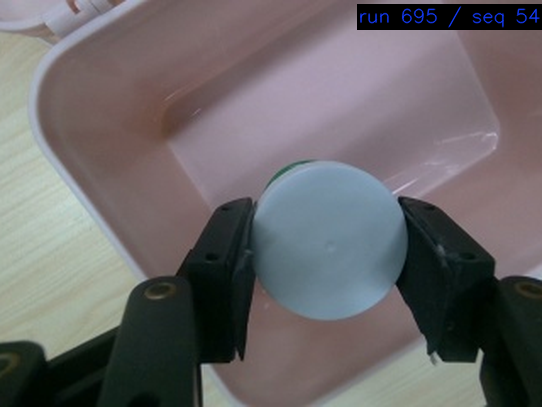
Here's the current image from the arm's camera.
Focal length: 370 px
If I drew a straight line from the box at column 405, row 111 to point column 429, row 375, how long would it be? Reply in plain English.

Close to 209 millimetres.

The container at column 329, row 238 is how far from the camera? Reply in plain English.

91 millimetres, roughly.

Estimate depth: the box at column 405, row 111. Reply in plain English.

Roughly 246 millimetres.

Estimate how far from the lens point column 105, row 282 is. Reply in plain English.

Point column 105, row 282 sits about 264 millimetres away.

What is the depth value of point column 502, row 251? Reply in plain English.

Roughly 161 millimetres.

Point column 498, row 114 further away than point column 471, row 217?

yes

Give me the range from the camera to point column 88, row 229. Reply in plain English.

Roughly 257 millimetres.

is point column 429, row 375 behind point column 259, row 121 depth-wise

yes

